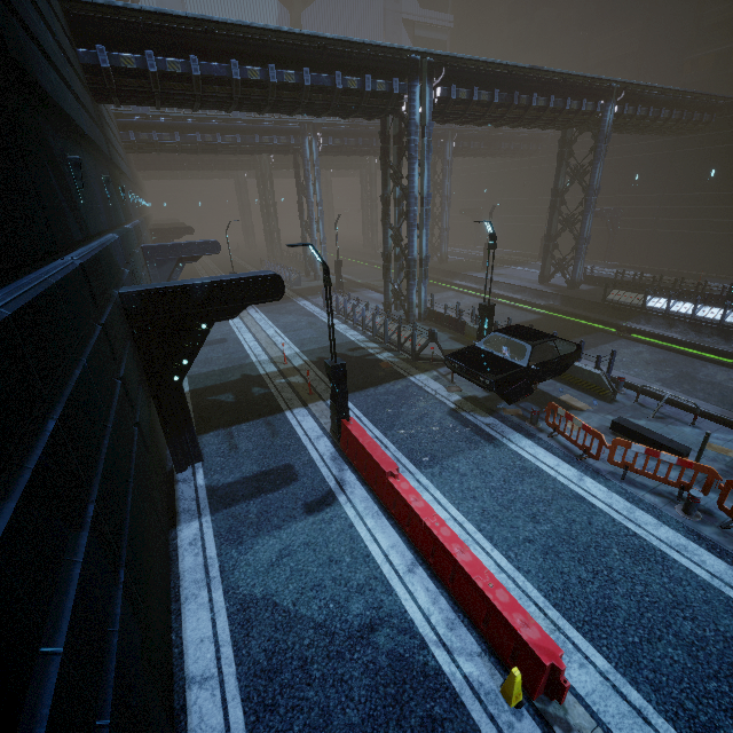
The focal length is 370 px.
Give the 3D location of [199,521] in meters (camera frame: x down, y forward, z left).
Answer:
(3.54, 8.37, 3.80)

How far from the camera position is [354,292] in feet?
93.2

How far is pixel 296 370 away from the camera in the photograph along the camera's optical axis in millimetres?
15641

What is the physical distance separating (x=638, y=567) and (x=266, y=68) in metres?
18.5

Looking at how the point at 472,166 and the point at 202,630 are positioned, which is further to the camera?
the point at 472,166

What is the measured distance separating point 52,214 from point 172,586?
21.9 feet

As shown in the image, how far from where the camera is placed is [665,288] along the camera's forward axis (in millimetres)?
23297

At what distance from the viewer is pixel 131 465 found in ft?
18.0

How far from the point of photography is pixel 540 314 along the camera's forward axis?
2494 centimetres

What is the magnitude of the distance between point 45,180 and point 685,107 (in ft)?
118

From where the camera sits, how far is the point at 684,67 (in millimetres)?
38375

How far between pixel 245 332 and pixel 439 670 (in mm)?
18188

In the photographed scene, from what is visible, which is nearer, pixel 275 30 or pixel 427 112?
pixel 275 30

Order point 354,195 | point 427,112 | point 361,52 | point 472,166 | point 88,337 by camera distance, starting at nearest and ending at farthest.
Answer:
point 88,337, point 361,52, point 427,112, point 472,166, point 354,195

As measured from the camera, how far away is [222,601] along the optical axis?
666 centimetres

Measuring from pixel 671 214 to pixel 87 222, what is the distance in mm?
40172

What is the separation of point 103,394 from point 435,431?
8.63m

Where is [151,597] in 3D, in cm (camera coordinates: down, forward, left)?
(349, 554, 325)

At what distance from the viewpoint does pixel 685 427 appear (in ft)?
35.6

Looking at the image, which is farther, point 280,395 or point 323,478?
point 280,395

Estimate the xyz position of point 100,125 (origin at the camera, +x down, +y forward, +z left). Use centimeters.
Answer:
(-861, 1309, 951)

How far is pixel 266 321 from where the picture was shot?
884 inches

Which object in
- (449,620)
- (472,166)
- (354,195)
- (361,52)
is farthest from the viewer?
(354,195)
